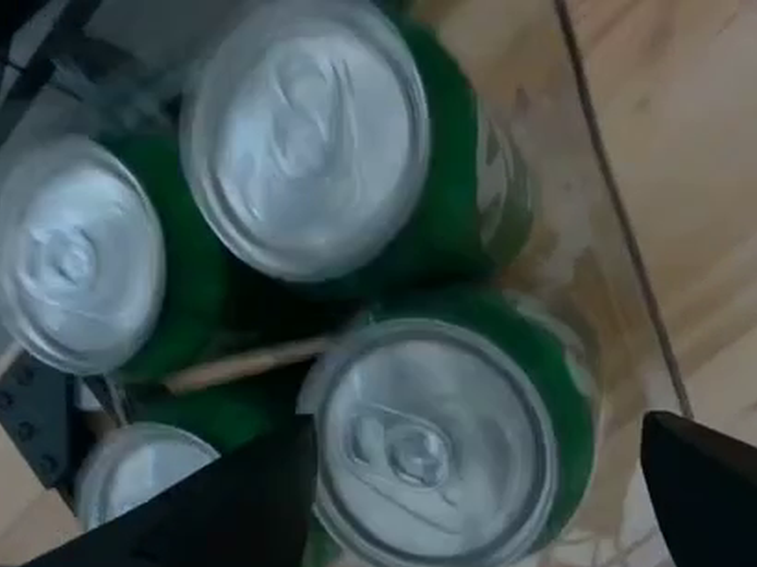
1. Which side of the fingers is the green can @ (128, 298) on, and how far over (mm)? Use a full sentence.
The lateral offset of the green can @ (128, 298) from the gripper fingertips is 74 millimetres left.
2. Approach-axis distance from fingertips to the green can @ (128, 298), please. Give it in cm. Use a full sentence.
The forward distance from the fingertips along the approach axis to the green can @ (128, 298) is 3.0 centimetres.
